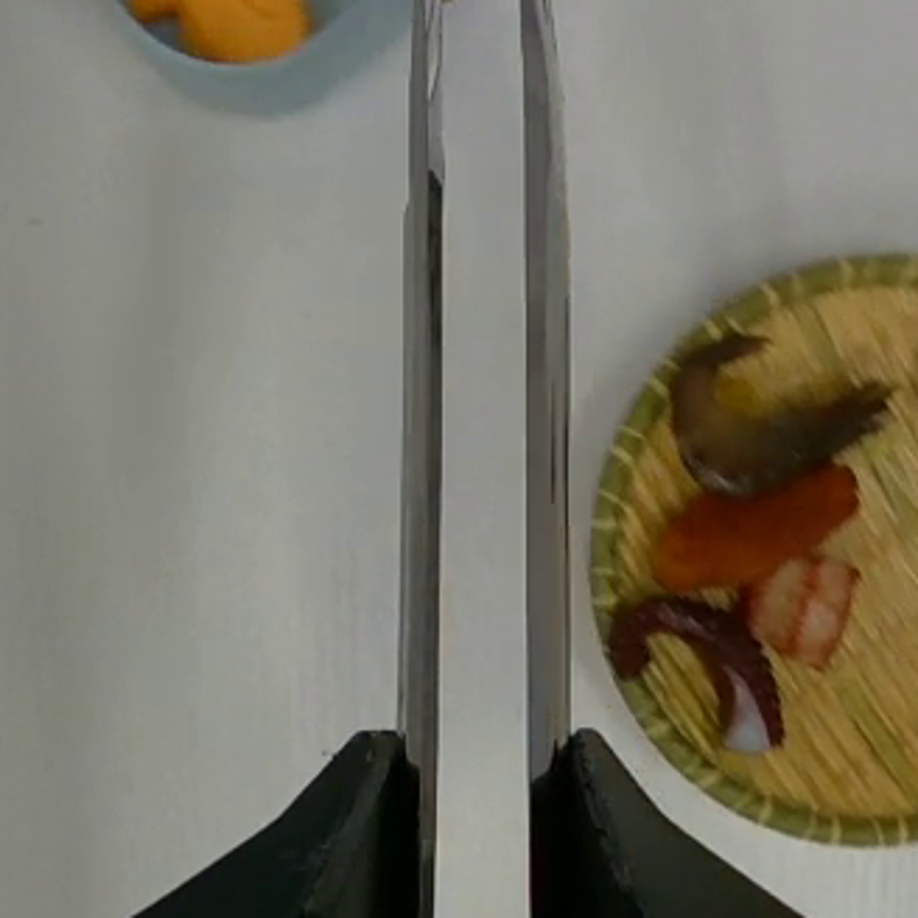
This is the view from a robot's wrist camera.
longest side of the food at column 726, row 538 - 61 millimetres.
measured depth of the food at column 726, row 538 - 316 millimetres.
the food at column 726, row 538 measured width - 24 millimetres.
